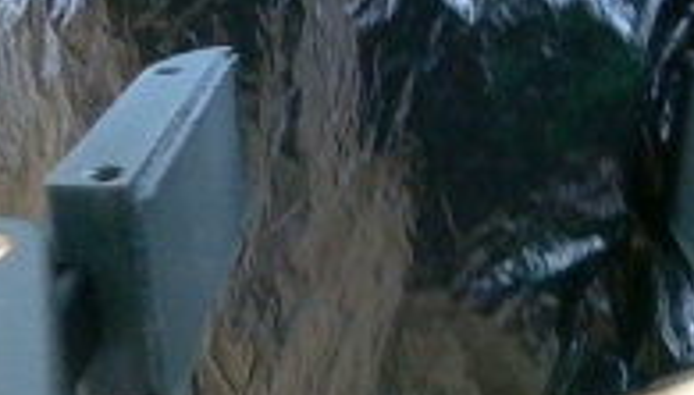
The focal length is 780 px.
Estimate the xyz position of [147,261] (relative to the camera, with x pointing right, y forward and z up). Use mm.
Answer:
(-20, 82, -6)

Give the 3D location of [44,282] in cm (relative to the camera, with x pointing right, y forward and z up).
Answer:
(-2.7, 7.3, -0.8)

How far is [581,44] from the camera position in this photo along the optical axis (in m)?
0.123

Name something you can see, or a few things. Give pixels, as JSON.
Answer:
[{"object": "bag", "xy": [425, 58]}]

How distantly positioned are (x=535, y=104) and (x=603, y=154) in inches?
0.56

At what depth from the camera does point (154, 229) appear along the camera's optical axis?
0.083 meters

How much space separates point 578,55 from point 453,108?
0.90 inches

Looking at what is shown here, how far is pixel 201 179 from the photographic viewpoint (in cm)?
9.7

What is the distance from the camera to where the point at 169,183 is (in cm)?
8.6

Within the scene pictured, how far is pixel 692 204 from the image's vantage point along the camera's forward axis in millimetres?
106

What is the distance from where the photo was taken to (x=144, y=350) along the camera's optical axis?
8.5 cm

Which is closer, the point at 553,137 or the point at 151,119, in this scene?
the point at 151,119

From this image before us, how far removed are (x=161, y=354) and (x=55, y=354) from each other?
0.021 meters

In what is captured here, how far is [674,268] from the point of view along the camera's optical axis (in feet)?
0.410

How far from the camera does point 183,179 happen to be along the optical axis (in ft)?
0.299
